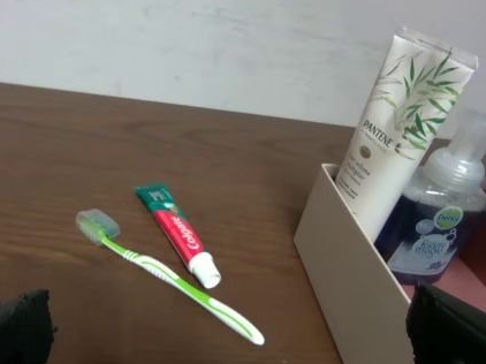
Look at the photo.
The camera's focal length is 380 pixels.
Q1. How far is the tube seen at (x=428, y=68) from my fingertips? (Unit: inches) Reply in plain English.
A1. Straight-line range from the fingertips to the tube seen at (x=428, y=68): 8.6 in.

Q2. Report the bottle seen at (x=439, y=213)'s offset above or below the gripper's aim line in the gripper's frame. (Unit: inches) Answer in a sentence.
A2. The gripper's vertical error to the bottle seen at (x=439, y=213), expressed in its own frame, is 3.5 in down.

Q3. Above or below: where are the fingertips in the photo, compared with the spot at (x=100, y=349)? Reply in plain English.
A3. In the photo, the fingertips are above the spot at (x=100, y=349).

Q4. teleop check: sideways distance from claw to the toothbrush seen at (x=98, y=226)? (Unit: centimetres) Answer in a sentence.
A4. I need to move sideways to line up with the toothbrush seen at (x=98, y=226), and the move is 10.8 cm to the left.

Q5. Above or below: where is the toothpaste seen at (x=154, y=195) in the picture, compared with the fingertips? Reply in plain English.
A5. The toothpaste seen at (x=154, y=195) appears above the fingertips in the picture.

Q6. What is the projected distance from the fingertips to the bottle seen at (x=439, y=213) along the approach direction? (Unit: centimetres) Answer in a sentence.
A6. Depth-wise, along the approach, the bottle seen at (x=439, y=213) lies in front of the fingers by 18.6 cm.

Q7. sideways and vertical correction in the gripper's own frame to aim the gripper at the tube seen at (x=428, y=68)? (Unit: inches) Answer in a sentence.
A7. The sideways and vertical offset from the gripper's axis to the tube seen at (x=428, y=68) is 5.2 in to the right and 1.1 in up.

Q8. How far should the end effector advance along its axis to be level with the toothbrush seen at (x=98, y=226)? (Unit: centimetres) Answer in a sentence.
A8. In the gripper's forward direction, the gap from the tips to the toothbrush seen at (x=98, y=226) measures 20.1 cm.

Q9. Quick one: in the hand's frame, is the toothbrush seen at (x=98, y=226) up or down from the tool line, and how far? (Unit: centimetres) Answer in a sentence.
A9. For the arm to point straight at the toothbrush seen at (x=98, y=226), its up/down shift in the gripper's frame is 11.3 cm down.

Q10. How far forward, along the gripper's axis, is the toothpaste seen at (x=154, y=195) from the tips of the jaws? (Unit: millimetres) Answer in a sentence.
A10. The along-axis distance from the fingertips to the toothpaste seen at (x=154, y=195) works out to 258 mm.

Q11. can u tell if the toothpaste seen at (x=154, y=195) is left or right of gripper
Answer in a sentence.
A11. To center on the toothpaste seen at (x=154, y=195), the arm must translate left.

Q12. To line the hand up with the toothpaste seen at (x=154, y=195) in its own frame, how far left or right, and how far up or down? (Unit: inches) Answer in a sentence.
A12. The sideways and vertical offset from the gripper's axis to the toothpaste seen at (x=154, y=195) is 2.7 in to the left and 4.4 in down.

